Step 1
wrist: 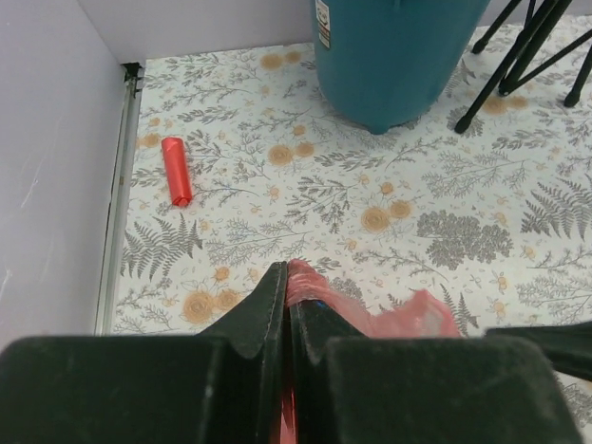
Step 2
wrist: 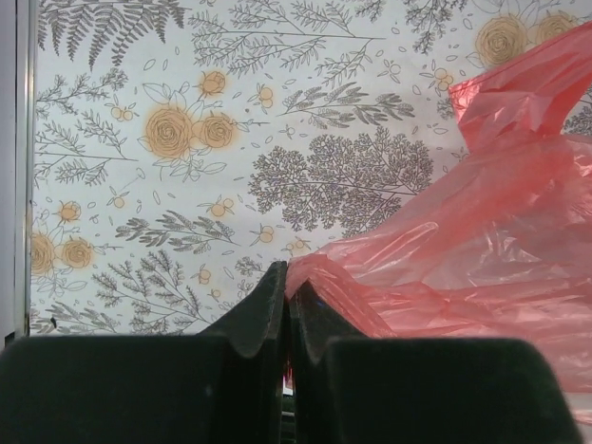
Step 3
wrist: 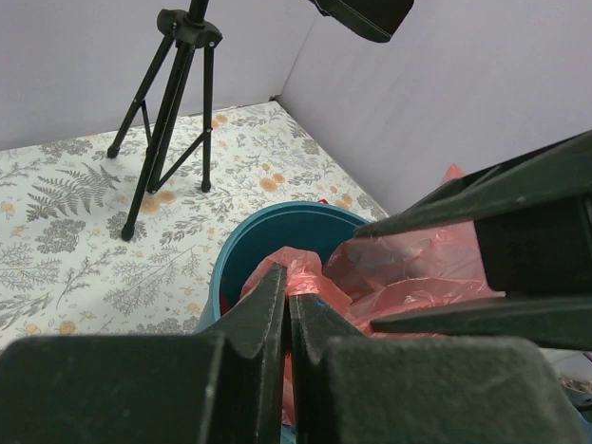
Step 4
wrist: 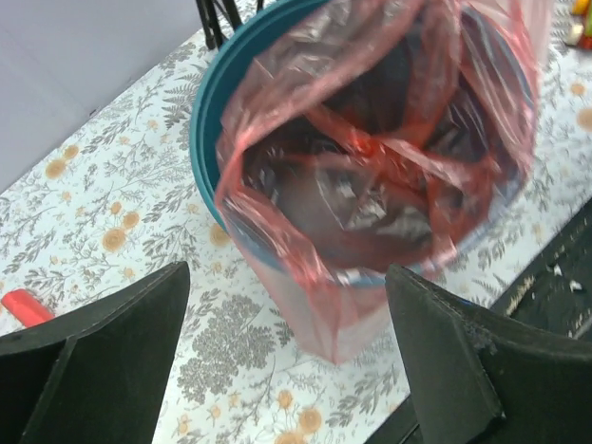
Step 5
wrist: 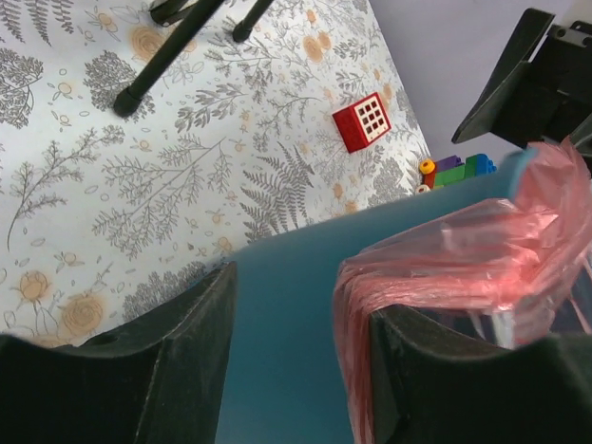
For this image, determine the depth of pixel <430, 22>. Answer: 0.699m
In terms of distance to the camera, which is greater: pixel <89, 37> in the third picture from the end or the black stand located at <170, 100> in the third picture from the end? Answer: Pixel <89, 37> in the third picture from the end
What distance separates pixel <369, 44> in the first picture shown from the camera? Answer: 0.432m
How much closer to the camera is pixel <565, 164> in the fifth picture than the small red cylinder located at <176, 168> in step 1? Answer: 0.388m
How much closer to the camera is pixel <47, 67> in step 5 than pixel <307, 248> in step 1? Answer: 0.250m
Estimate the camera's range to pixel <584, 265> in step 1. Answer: 0.502m
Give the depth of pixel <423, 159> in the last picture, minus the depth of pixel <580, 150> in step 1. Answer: 0.177m
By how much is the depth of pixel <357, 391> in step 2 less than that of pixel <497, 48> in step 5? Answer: 0.634m
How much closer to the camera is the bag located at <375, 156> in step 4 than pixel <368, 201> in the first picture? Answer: 0.217m
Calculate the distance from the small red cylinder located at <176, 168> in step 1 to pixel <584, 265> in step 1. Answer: 0.597m
